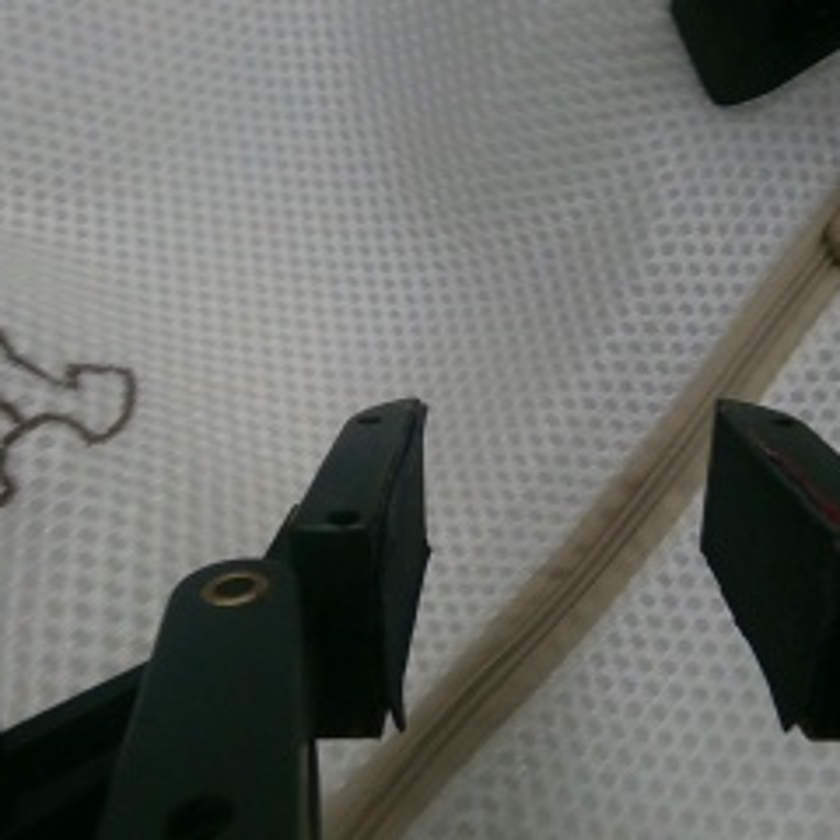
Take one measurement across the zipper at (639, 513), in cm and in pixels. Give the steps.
Real size ≈ 1.4 cm
Edge pixels: (606, 487), (663, 533)
Size in pixels = √((663 − 606)² + (533 − 487)²) = 73 px
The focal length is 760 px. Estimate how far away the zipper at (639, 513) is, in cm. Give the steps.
Depth = focal length × real size ÷ size in pixels = 760 × 1.4 ÷ 73 = 14.6 cm
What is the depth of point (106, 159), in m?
0.186
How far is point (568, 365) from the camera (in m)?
0.166
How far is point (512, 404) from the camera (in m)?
0.167
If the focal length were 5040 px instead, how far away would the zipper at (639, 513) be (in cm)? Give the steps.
Depth = focal length × real size ÷ size in pixels = 5040 × 1.4 ÷ 73 = 96.7 cm
